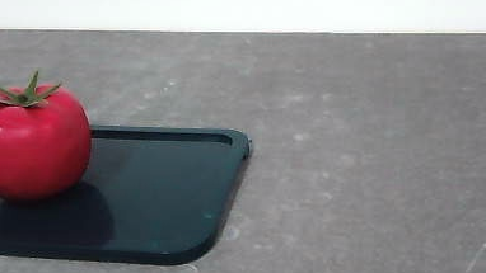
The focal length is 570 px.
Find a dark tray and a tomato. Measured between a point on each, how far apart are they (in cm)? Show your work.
Dark tray: pixel (150, 202), depth ≈ 38.3 cm
Tomato: pixel (23, 139), depth ≈ 35.0 cm
Gap across the image ≈ 8.0 cm
Depth gap = 38.3 - 35.0 = 3.3 cm
Distance = √(gap across the image² + depth gap²) = √(8.0² + 3.3²) = 8.7 cm
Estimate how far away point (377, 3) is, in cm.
66.6
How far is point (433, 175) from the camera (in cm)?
40.8
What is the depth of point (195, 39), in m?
0.688
